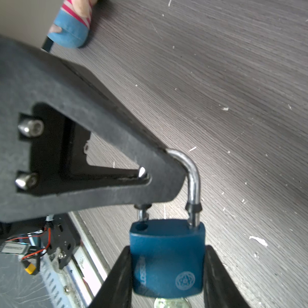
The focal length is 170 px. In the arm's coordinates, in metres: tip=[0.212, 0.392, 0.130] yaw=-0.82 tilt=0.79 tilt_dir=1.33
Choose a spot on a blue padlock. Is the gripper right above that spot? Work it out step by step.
Blue padlock: pixel (168, 266)
Where the gripper would land: (165, 254)
Offset right in the image ≈ 0.007 m
Offset up in the image ≈ -0.001 m
Image right, in the arm's axes = (cos(yaw), sin(yaw)) = (cos(-0.82), sin(-0.82)) = (0.682, -0.731)
Image up, in the arm's axes = (-sin(yaw), cos(yaw)) = (0.731, 0.682)
Move = offset right * image right + offset up * image up = 0.007 * (0.682, -0.731) + (-0.001) * (0.731, 0.682) = (0.004, -0.006) m
Target = tip + move = (0.212, 0.392) + (0.004, -0.006) = (0.216, 0.386) m
Length of the move = sqrt(0.004^2 + (-0.006)^2) = 0.007 m
Lined up (within 0.02 m)? 0.007 < 0.02, so yes
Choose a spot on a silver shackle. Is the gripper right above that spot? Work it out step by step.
Silver shackle: pixel (192, 173)
Where the gripper would land: (165, 254)
Offset right in the image ≈ 0.021 m
Offset up in the image ≈ 0.039 m
Image right, in the arm's axes = (cos(yaw), sin(yaw)) = (cos(-0.82), sin(-0.82)) = (0.682, -0.731)
Image up, in the arm's axes = (-sin(yaw), cos(yaw)) = (0.731, 0.682)
Move = offset right * image right + offset up * image up = 0.021 * (0.682, -0.731) + 0.039 * (0.731, 0.682) = (0.043, 0.011) m
Target = tip + move = (0.212, 0.392) + (0.043, 0.011) = (0.255, 0.403) m
Length of the move = sqrt(0.043^2 + 0.011^2) = 0.044 m
Lined up (within 0.02 m)? 0.044 >= 0.02, so no
